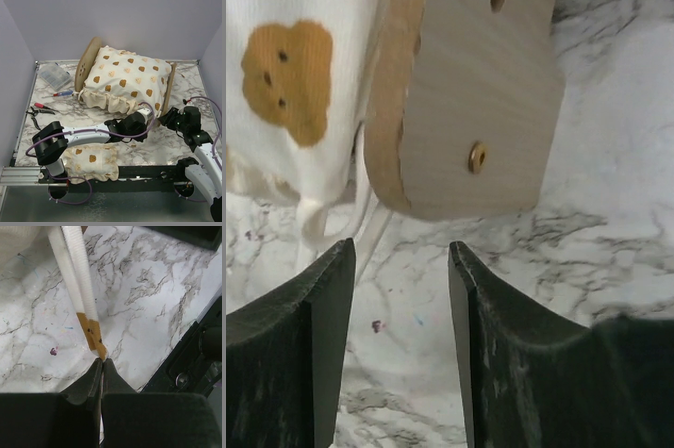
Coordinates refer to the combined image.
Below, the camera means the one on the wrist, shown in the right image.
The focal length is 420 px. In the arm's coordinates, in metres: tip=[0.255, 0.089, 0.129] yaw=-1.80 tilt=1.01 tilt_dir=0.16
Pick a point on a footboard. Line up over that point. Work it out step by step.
Footboard: pixel (482, 97)
Spot straight below the gripper: (510, 232)
Offset right in the image ≈ 0.029 m (measured in the arm's xy plane; from this camera angle, the point appears left of the landing spot)
Offset up in the image ≈ 0.053 m
Image right, in the arm's axes = (cos(yaw), sin(yaw)) = (cos(-1.80), sin(-1.80)) = (-0.227, -0.974)
Image up, in the arm's axes = (-sin(yaw), cos(yaw)) = (0.974, -0.227)
Move = offset right × image right + offset up × image up = 0.029 × (-0.227, -0.974) + 0.053 × (0.974, -0.227) = (0.045, -0.040) m
New position = tip + move = (0.255, 0.089) + (0.045, -0.040) = (0.300, 0.049) m
Length of the move = √(0.045² + (-0.040)²) = 0.060 m
Lined up before moving (within 0.02 m)? 0.060 ≥ 0.02, so no
